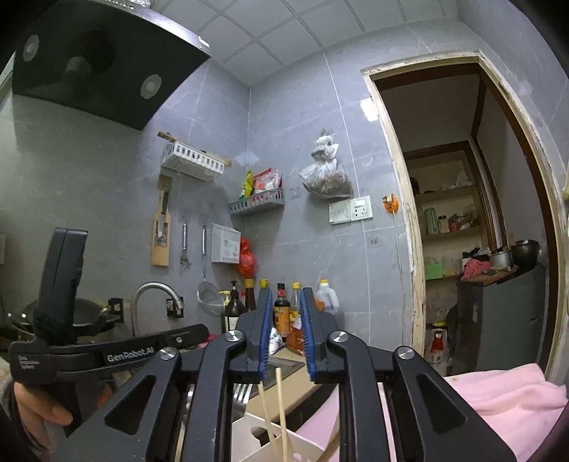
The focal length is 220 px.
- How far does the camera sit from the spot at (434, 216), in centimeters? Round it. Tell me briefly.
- In camera coordinates, the spot at (434, 216) has a depth of 164 centimeters.
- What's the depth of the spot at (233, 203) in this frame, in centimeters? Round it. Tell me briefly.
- Looking through the camera, the spot at (233, 203) is about 102 centimeters away.
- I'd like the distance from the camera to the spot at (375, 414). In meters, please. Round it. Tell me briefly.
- Along the camera's viewing axis, the spot at (375, 414) is 0.04 meters out.
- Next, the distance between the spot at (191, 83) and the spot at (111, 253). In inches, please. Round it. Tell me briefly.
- The 3D distance between the spot at (191, 83) and the spot at (111, 253) comes to 37 inches.
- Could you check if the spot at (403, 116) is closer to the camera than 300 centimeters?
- Yes.
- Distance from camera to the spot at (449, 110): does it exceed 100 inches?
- No.
